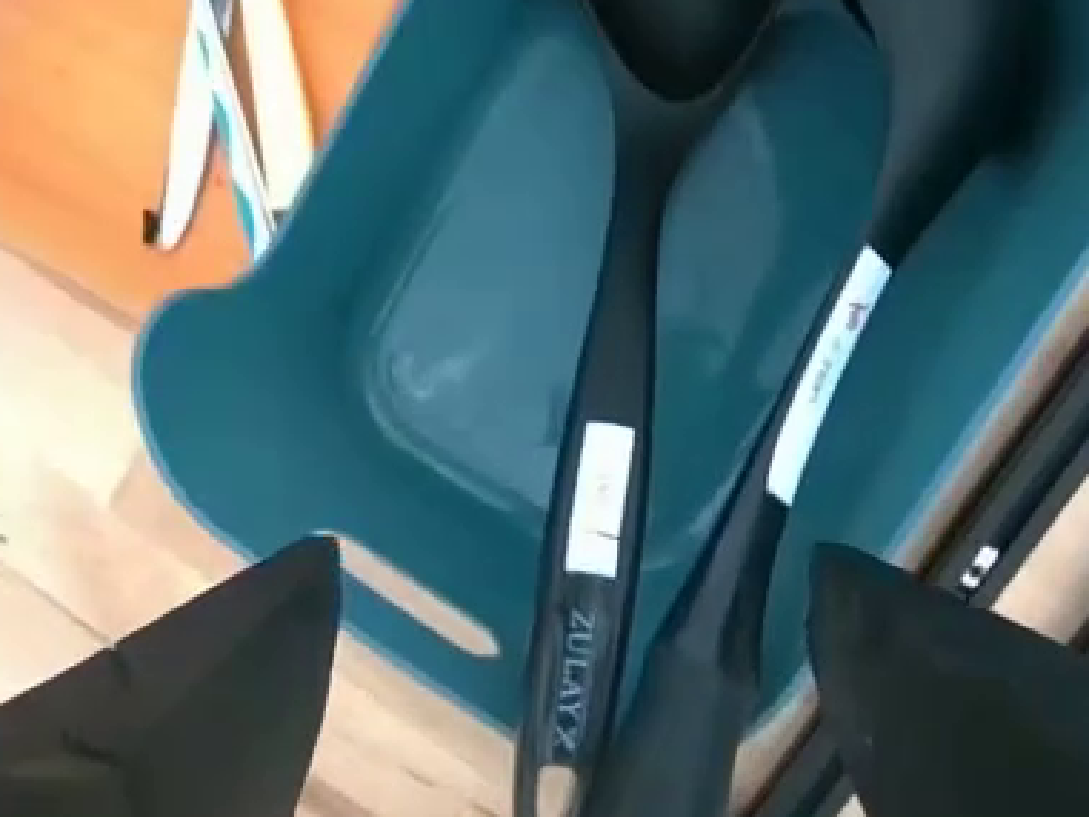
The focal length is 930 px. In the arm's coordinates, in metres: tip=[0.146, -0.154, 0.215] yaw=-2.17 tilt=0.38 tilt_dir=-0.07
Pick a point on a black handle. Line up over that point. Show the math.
Black handle: at (593, 524)
Where the gripper would land: (641, 480)
Gap right in the image: about -0.011 m
Gap up in the image: about -0.010 m
Image right, in the arm's axes = (cos(yaw), sin(yaw)) = (cos(-2.17), sin(-2.17)) = (-0.564, -0.826)
Image up, in the arm's axes = (-sin(yaw), cos(yaw)) = (0.826, -0.564)
Move = gap right * image right + gap up * image up = -0.011 * (-0.564, -0.826) + (-0.010) * (0.826, -0.564) = (-0.002, 0.015) m
New position = tip + move = (0.146, -0.154) + (-0.002, 0.015) = (0.144, -0.139) m
Length of the move = sqrt((-0.002)^2 + 0.015^2) = 0.015 m
Already lined up (within 0.02 m)? 0.015 < 0.02, so yes
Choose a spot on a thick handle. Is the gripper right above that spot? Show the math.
Thick handle: at (661, 798)
Where the gripper would land: (641, 480)
Gap right in the image: about 0.007 m
Gap up in the image: about -0.065 m
Image right, in the arm's axes = (cos(yaw), sin(yaw)) = (cos(-2.17), sin(-2.17)) = (-0.564, -0.826)
Image up, in the arm's axes = (-sin(yaw), cos(yaw)) = (0.826, -0.564)
Move = gap right * image right + gap up * image up = 0.007 * (-0.564, -0.826) + (-0.065) * (0.826, -0.564) = (-0.058, 0.031) m
New position = tip + move = (0.146, -0.154) + (-0.058, 0.031) = (0.088, -0.123) m
Length of the move = sqrt((-0.058)^2 + 0.031^2) = 0.066 m
Lined up (within 0.02 m)? 0.066 >= 0.02, so no
